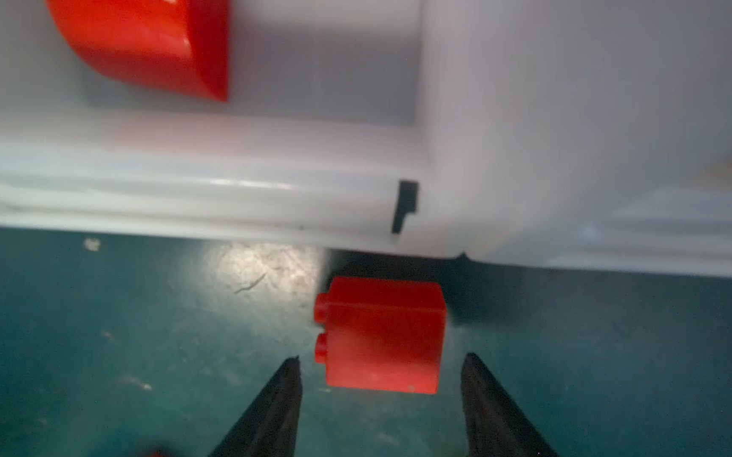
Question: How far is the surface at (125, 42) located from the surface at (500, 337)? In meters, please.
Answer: 0.142 m

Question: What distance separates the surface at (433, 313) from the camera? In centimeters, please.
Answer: 9.0 cm

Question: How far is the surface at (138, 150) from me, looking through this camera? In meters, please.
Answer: 0.052 m

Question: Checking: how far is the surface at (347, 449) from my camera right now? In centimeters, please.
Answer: 13.7 cm

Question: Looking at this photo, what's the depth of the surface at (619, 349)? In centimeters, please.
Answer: 11.0 cm

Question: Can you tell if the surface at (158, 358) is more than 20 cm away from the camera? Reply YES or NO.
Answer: NO

